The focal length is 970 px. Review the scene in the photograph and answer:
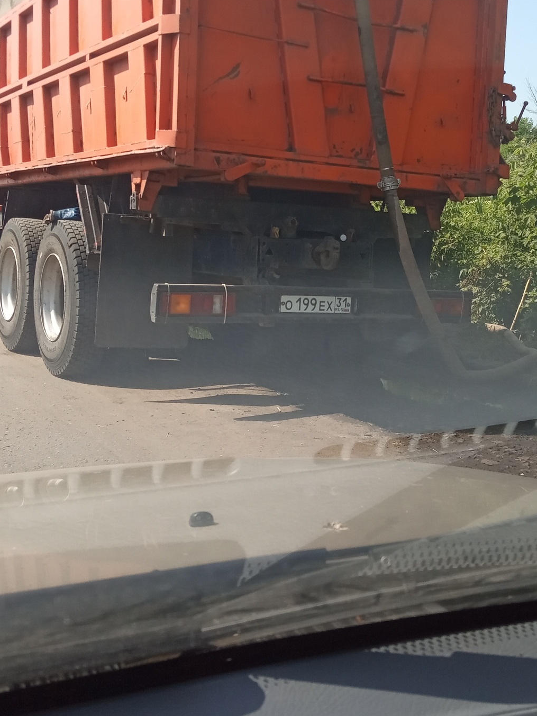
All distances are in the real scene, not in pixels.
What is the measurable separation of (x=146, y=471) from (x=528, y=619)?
141cm

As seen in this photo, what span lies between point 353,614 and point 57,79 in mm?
7044

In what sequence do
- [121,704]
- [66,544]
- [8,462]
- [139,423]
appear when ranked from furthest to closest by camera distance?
[139,423] → [8,462] → [66,544] → [121,704]

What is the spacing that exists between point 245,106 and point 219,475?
385 centimetres

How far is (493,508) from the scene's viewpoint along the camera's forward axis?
254cm

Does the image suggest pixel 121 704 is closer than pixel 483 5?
Yes

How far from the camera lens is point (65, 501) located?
2682mm

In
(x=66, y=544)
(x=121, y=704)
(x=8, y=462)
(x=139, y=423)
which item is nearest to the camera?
(x=121, y=704)

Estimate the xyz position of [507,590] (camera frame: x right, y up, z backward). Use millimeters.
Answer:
(519, -503, -2107)

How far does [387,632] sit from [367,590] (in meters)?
0.10

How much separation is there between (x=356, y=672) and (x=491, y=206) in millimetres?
8107

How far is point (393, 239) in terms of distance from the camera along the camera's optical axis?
754 centimetres

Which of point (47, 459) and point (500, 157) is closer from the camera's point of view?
point (47, 459)

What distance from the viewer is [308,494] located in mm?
2788

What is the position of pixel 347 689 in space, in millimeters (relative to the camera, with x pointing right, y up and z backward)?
(150, -623, -1864)

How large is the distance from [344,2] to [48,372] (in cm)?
379

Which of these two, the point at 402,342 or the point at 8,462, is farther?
the point at 402,342

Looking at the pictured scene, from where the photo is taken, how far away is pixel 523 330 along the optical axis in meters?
8.69

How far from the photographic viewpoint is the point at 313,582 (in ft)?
6.69

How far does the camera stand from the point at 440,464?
3.47 meters

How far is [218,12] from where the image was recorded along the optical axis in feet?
20.3

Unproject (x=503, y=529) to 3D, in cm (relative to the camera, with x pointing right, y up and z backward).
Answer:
(55, -40, -227)

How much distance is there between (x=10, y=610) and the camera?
1.85 m
